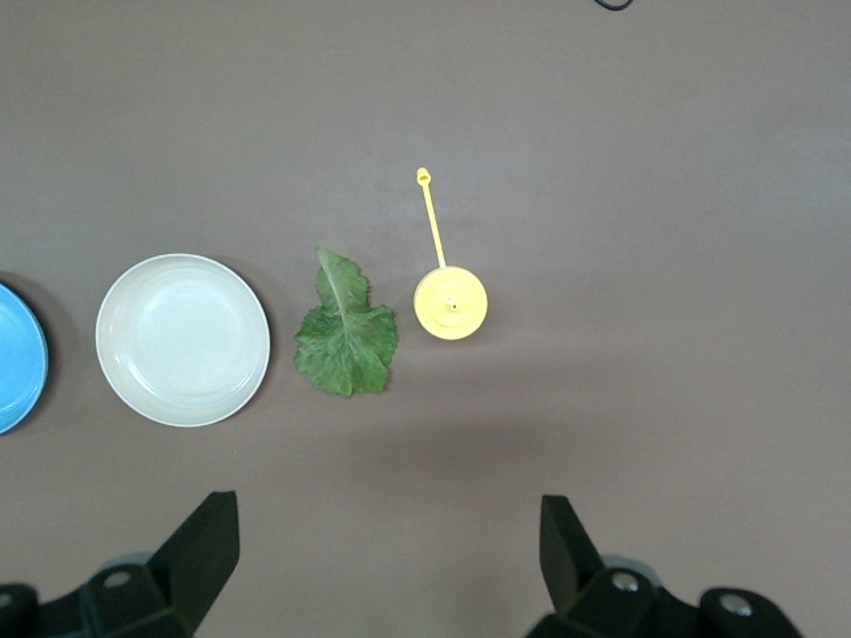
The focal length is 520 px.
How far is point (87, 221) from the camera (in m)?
0.590
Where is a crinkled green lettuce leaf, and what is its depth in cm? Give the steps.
Pixel: (347, 339)
Edge pixels: (333, 392), (363, 274)
Apparent size = sqrt((363 - 333)^2 + (392 - 274)^2) = 122 px
True size: about 14.3 cm
Distance from the camera = focal length * true size / apparent size = 520 * 14.3 / 122 = 61.0 cm
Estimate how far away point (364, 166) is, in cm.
58.5
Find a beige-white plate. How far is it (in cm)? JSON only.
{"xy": [184, 339], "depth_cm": 59.7}
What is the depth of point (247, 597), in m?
0.635
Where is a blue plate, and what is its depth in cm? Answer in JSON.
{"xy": [15, 358], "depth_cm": 59.4}
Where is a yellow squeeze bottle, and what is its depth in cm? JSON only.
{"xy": [452, 301], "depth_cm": 43.9}
